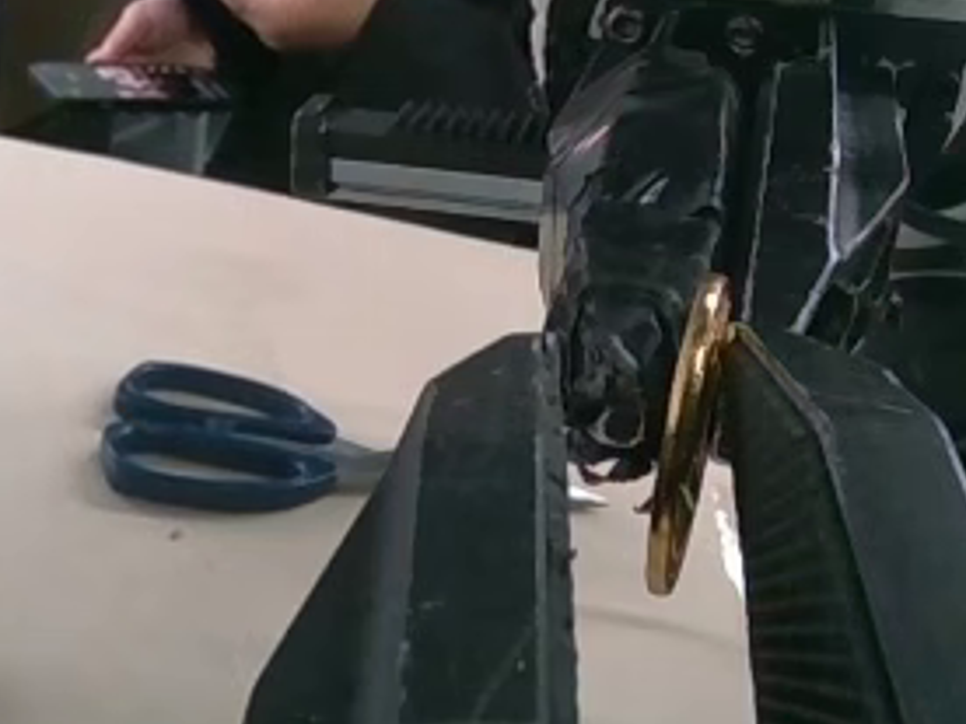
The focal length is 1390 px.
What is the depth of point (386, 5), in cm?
89.8
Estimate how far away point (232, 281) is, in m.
0.594
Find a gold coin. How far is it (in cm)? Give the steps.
Position in the image: (687, 449)
Edges: (660, 596), (716, 279)
Span in pixels = sqrt((716 - 660)^2 + (596 - 279)^2) = 322 px
Physical span ≈ 2.5 cm
Distance = focal length * physical span / span in pixels = 1390 * 2.5 / 322 = 10.8 cm
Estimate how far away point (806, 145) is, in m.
0.137
